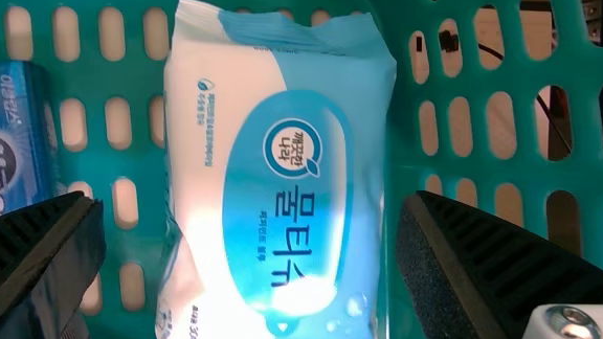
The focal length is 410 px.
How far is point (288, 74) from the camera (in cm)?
14.0
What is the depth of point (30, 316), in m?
0.078
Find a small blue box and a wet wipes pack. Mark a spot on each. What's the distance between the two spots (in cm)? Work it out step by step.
Small blue box: at (0, 144), depth ≈ 14.6 cm
Wet wipes pack: at (276, 103), depth ≈ 13.9 cm
Difference across the image ≈ 10.1 cm
Depth difference = 14.6 − 13.9 = 0.7 cm
Total distance = √(difference across the image² + depth difference²) = √(10.1² + 0.7²) = 10.1 cm
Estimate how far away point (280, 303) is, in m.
0.143
